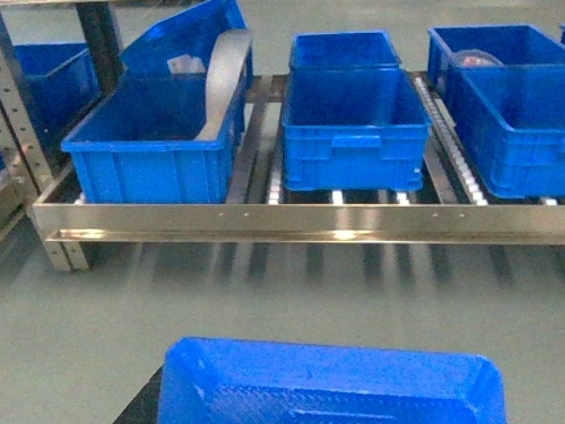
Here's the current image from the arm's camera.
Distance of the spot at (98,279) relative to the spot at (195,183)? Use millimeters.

Straight-line distance, the spot at (195,183) to the spot at (98,279): 583 millimeters.

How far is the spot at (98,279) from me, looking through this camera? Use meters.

Measured from the camera, the spot at (98,279) is 1.557 meters away.

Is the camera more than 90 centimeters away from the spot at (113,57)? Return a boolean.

true

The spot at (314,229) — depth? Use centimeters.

The camera sees the spot at (314,229) at a depth of 121.5 centimeters.

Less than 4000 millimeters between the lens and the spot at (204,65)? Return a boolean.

true

